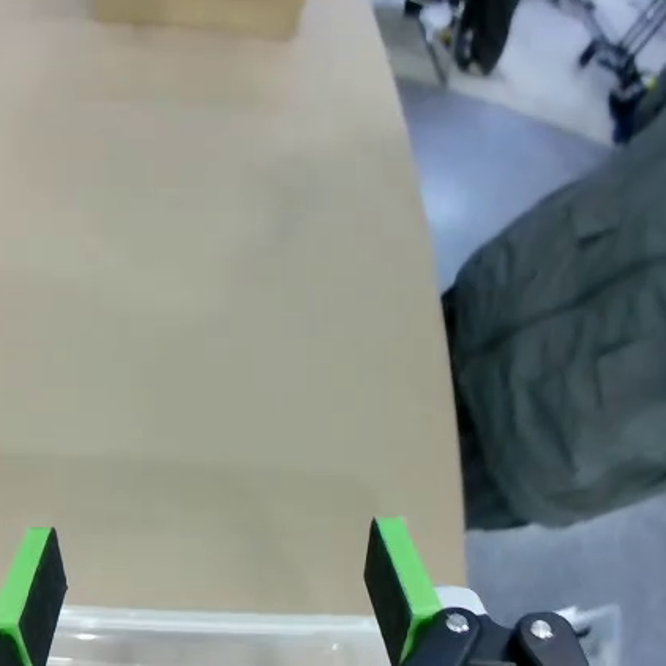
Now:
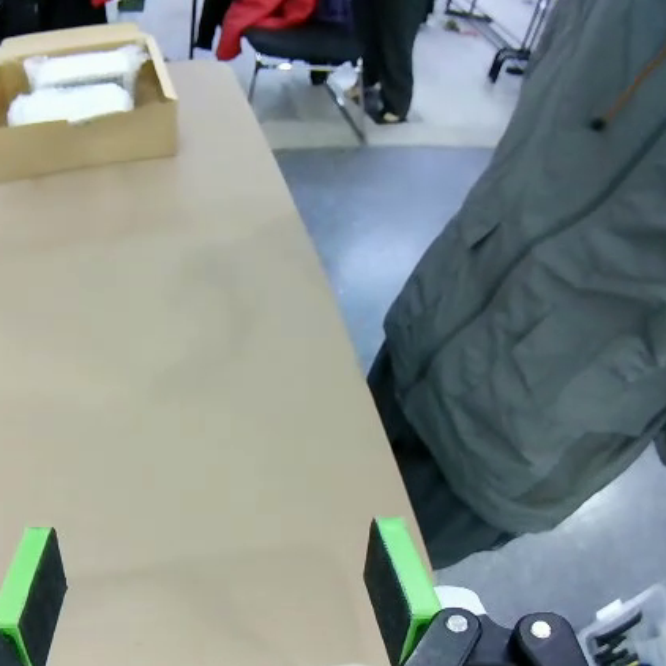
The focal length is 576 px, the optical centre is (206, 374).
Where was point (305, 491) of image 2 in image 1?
[363, 420]
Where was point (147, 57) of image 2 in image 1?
out of view
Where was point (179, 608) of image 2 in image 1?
[213, 513]
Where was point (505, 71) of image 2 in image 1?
[596, 61]
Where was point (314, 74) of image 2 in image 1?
[409, 5]
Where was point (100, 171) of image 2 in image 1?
[208, 36]
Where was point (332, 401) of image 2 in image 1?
[406, 335]
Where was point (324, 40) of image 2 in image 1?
out of view
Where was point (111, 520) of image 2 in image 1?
[160, 403]
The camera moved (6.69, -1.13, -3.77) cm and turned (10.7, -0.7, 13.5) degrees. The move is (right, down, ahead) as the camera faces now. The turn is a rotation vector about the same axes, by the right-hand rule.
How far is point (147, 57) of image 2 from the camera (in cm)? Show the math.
Match in image 1: out of view, so can't triangulate
Depth by eye ≈ 71.9 cm
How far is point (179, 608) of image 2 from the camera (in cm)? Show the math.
Match in image 1: (213, 513)
Lens distortion: too large to triangulate
Depth by eye ≈ 44.5 cm
